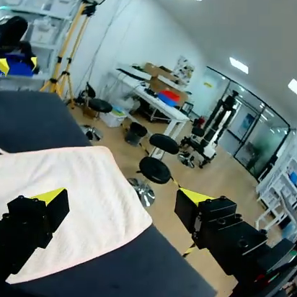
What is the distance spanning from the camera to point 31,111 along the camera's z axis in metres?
0.494

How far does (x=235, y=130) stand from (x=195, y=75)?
6.740ft

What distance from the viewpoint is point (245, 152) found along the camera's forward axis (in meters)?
3.892

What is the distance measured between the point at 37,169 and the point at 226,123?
2817mm

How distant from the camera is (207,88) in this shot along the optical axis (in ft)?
14.478

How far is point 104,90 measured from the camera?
247.9cm

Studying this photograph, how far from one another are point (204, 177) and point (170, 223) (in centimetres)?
122.5

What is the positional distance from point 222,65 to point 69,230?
16.641ft

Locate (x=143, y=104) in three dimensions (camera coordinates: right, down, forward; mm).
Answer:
(-97, -901, 3008)

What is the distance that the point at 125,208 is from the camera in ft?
1.256

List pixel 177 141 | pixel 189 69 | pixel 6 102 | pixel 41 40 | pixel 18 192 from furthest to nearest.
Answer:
pixel 189 69
pixel 177 141
pixel 41 40
pixel 6 102
pixel 18 192

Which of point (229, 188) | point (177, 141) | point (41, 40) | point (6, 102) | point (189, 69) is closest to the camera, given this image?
point (6, 102)

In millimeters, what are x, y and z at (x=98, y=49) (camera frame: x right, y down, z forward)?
(-730, -1539, 1915)

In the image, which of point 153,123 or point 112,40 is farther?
point 153,123

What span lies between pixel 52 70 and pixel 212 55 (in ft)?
13.175

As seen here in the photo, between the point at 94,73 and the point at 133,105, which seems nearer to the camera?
the point at 94,73

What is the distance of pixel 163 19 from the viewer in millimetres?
2169

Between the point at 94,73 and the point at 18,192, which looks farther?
the point at 94,73

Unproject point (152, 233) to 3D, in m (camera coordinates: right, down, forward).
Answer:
(0.019, 0.230, 0.365)

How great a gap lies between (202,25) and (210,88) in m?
2.429

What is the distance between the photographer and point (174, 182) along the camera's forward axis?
1.872 metres

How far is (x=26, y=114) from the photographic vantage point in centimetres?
46.2

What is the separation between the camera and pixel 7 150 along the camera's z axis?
30.3 cm
